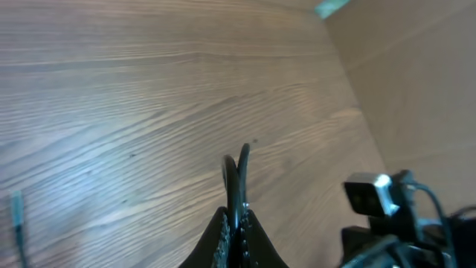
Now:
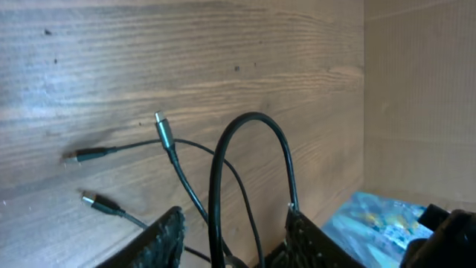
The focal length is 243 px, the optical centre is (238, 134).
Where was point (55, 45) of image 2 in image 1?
[137, 161]
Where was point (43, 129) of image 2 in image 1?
[137, 221]
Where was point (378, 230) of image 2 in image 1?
hidden
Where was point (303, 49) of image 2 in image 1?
[301, 109]
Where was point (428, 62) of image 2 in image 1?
[411, 86]
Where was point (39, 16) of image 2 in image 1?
[126, 146]
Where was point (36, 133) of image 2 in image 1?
[134, 225]
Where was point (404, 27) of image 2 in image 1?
[379, 66]
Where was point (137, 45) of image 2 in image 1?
[184, 145]
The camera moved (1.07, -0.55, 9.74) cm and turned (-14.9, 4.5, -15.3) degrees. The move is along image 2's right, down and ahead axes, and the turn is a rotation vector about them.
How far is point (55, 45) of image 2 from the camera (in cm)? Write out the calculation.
In image 1: (137, 161)
Lens distortion: small
Without the rotation = (137, 161) rotated by (14.9, -4.5, 15.3) degrees = (117, 66)
Shift in x = 117 - 55 = 62 px
Pixels from centre = 117 - 238 = -121 px
Depth = (focal length * move right - pixels from centre * move ahead) / shift = (243 * 1.07 - (-121) * 9.74) / 62 = (260.01 - (-1178.54)) / 62 = 1438.55 / 62 = 23.2 cm
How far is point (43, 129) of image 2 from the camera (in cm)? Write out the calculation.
In image 1: (137, 221)
Lens distortion: small
Without the rotation = (137, 221) rotated by (14.9, -4.5, 15.3) degrees = (108, 126)
Shift in x = 108 - 43 = 65 px
Pixels from centre = 108 - 238 = -130 px
Depth = (focal length * move right - pixels from centre * move ahead) / shift = (243 * 1.07 - (-130) * 9.74) / 65 = (260.01 - (-1266.2)) / 65 = 1526.21 / 65 = 23.5 cm
